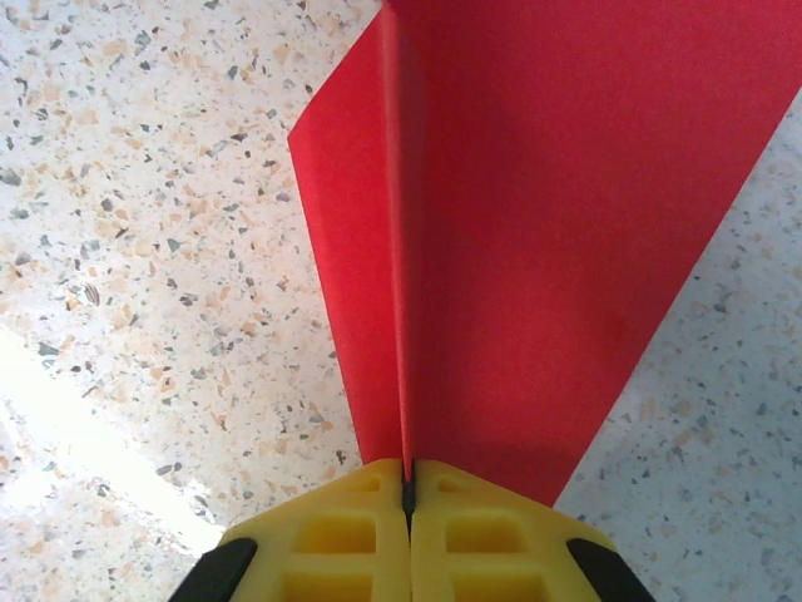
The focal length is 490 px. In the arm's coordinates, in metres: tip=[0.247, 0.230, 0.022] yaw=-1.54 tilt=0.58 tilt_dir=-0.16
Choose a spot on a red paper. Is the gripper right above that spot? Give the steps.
Red paper: at (552, 226)
Where the gripper would land: (401, 471)
Offset right in the image ≈ 0.034 m
Offset up in the image ≈ 0.054 m
Image right, in the arm's axes = (cos(yaw), sin(yaw)) = (cos(-1.54), sin(-1.54)) = (0.031, -1.000)
Image up, in the arm's axes = (-sin(yaw), cos(yaw)) = (1.000, 0.031)
Move = offset right · image right + offset up · image up = 0.034 · (0.031, -1.000) + 0.054 · (1.000, 0.031) = (0.055, -0.032) m
New position = tip + move = (0.247, 0.230) + (0.055, -0.032) = (0.302, 0.198) m
Distance to move = √(0.055² + (-0.032)²) = 0.064 m
Lined up (within 0.02 m)? 0.064 ≥ 0.02, so no
